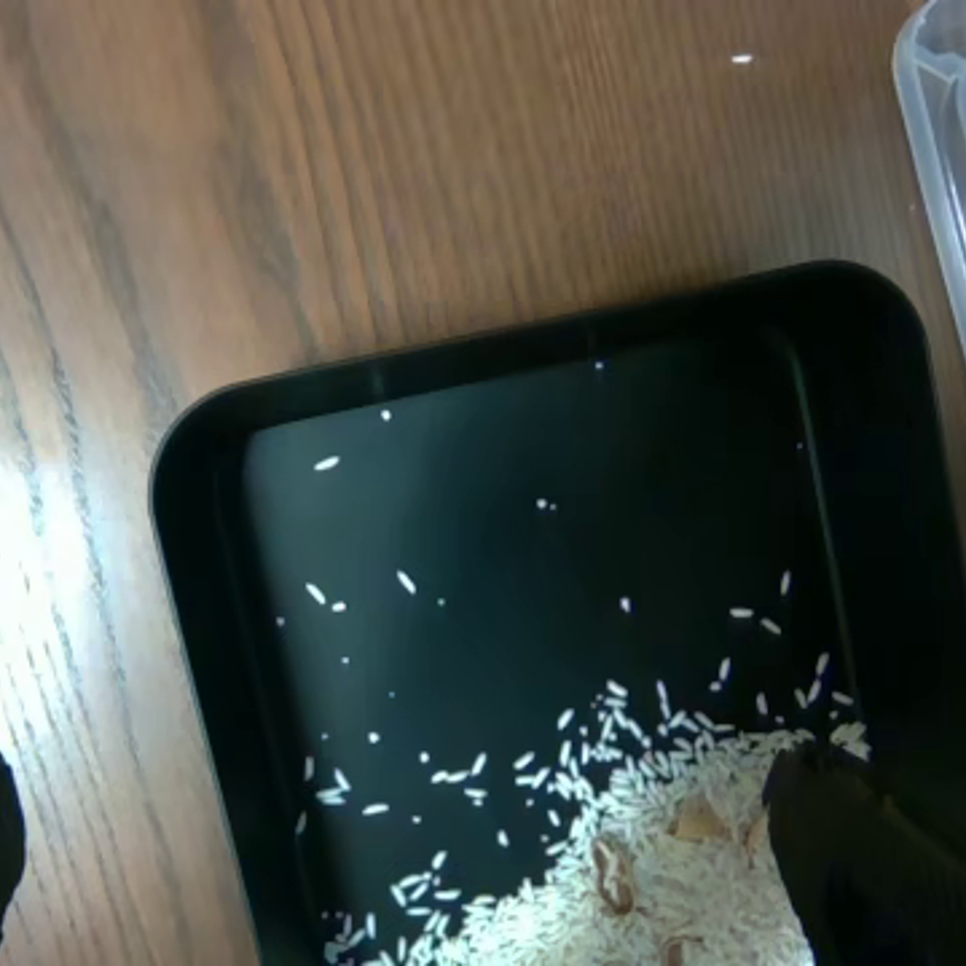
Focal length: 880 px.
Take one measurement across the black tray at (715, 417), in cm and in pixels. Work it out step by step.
Physical size ≈ 19.0 cm
Opposite edges: (194, 682), (956, 540)
Size in the image = √((956 − 194)² + (682 − 540)²) = 775 px
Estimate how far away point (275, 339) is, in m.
0.237
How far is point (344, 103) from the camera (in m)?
0.235
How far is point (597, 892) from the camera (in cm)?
24.8
